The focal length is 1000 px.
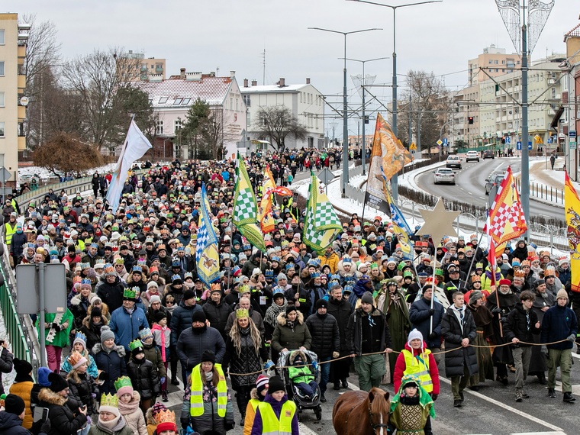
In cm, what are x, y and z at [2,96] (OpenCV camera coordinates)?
(-1938, -816, 6755)

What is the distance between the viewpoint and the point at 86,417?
969cm

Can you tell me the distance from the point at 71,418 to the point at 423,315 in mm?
6351

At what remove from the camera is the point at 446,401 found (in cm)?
1348

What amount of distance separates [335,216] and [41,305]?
10436mm

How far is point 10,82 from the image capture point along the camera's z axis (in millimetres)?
67039

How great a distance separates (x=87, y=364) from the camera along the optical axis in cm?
1100

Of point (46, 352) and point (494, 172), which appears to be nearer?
point (46, 352)

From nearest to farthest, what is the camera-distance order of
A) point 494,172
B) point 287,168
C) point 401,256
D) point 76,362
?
point 76,362, point 401,256, point 287,168, point 494,172

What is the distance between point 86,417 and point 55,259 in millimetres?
11288

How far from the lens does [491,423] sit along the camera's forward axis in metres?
12.1

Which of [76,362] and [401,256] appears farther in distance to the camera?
[401,256]

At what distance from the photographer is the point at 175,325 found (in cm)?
1350

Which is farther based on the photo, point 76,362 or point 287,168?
point 287,168

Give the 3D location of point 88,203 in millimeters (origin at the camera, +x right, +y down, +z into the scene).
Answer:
(-6701, -469, 33207)

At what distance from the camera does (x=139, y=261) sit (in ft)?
61.8

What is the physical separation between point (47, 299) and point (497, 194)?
1045 centimetres

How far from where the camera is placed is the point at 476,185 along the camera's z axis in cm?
6935

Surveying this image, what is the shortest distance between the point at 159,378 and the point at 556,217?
117 feet

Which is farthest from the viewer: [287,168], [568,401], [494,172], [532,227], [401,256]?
[494,172]

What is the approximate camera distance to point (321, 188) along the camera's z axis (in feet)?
81.2

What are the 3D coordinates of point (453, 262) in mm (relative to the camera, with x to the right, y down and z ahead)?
(3063, 835, 18637)

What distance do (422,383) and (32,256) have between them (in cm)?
1148
